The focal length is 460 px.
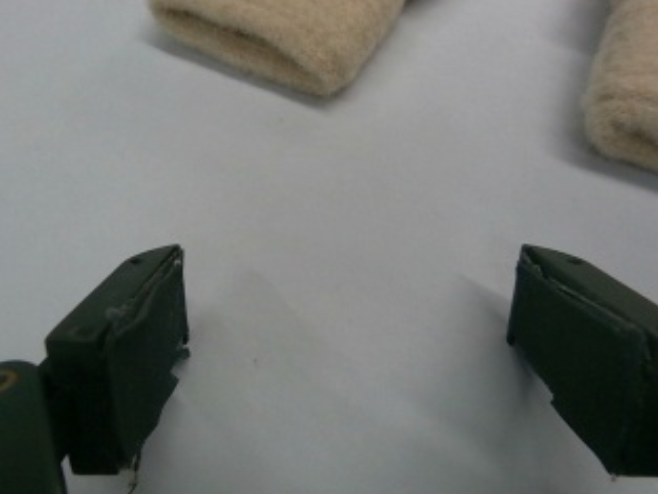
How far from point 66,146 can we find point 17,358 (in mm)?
63

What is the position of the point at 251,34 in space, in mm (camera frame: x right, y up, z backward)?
(-23, 63, -134)

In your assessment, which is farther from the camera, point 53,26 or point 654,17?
point 53,26

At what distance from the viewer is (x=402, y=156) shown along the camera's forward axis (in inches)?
5.18

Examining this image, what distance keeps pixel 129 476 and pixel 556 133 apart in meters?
0.14

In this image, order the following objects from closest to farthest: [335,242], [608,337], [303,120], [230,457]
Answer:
[608,337], [230,457], [335,242], [303,120]

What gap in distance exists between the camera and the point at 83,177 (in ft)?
0.41

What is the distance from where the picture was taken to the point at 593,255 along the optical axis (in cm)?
11.8

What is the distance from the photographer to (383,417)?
0.10 metres

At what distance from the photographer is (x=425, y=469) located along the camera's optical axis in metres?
0.09

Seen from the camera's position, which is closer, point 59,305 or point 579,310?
point 579,310

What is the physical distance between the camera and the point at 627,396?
6.3 centimetres

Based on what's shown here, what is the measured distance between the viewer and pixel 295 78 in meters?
0.14

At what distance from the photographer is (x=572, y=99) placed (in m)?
0.15

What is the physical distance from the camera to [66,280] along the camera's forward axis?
109 mm

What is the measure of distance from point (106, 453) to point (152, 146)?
9.2 cm

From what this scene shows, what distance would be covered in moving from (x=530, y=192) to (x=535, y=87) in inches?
1.69

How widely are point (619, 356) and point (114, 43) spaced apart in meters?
0.17

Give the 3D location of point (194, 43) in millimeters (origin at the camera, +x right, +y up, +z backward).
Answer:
(-44, 66, -146)

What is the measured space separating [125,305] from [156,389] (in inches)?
0.68

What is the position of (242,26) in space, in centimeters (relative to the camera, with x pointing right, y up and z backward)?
(-2.5, 6.5, -13.3)

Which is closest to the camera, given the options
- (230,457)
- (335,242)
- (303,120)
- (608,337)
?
(608,337)

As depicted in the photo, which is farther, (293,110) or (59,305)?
(293,110)
